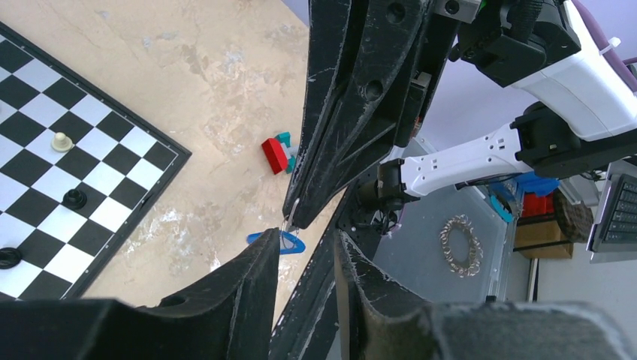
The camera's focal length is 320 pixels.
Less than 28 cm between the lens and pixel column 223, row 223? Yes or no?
No.
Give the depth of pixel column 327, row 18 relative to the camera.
The depth is 14.2 cm.
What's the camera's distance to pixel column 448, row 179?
Close to 53.5 cm.
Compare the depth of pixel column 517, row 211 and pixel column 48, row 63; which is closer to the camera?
Pixel column 48, row 63 is nearer.
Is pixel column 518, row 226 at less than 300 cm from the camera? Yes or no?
Yes.
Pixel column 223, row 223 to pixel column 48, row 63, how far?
About 32.6 cm apart.
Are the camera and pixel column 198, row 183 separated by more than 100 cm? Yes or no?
No.
